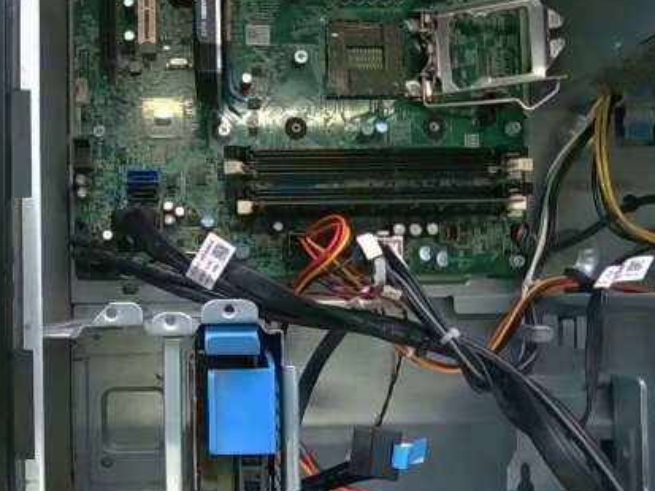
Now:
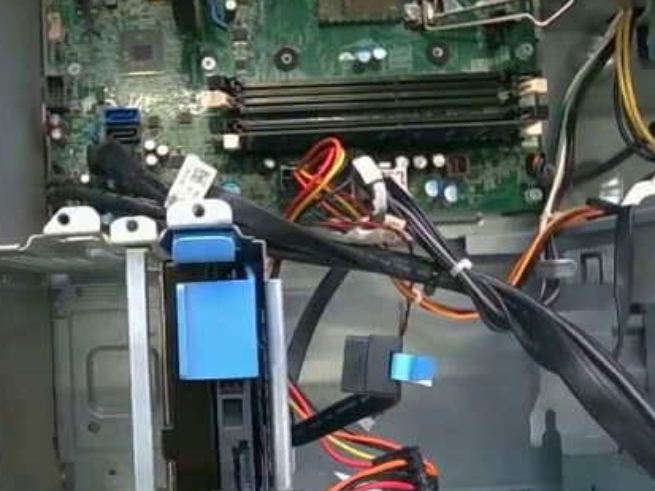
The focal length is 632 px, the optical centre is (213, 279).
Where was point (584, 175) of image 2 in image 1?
[563, 242]
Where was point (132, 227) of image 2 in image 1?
[170, 322]
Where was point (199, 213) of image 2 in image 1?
[229, 310]
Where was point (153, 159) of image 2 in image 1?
[170, 218]
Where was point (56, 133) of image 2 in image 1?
[81, 192]
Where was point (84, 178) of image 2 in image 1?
[106, 234]
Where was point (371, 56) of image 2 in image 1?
[374, 129]
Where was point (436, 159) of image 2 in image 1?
[430, 227]
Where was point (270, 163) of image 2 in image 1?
[278, 227]
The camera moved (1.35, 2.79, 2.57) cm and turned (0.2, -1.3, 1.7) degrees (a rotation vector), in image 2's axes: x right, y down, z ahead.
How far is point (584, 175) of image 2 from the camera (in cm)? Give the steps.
Same point in image 1: (563, 242)
Lens distortion: small
With the camera's turn undone = (563, 242) rotated by (-0.2, 1.3, -1.7) degrees = (581, 233)
Parallax in y = 233 - 175 = 58 px
Pixels from centre = 233 - 279 = -46 px
Depth = (focal length * move down - pixels from centre * move ahead) / parallax = (632 * 2.79 - (-46) * 2.57) / 58 = (1763.28 - (-118.22)) / 58 = 1881.5 / 58 = 32.4 cm
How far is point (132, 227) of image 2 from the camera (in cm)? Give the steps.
Same point in image 1: (170, 322)
Lens distortion: small
With the camera's turn undone = (170, 322) rotated by (-0.2, 1.3, -1.7) degrees = (186, 325)
Parallax in y = 325 - 227 = 98 px
Pixels from centre = 325 - 279 = 46 px
Depth = (focal length * move down - pixels from centre * move ahead) / parallax = (632 * 2.79 - 46 * 2.57) / 98 = (1763.28 - 118.22) / 98 = 1645.06 / 98 = 16.8 cm
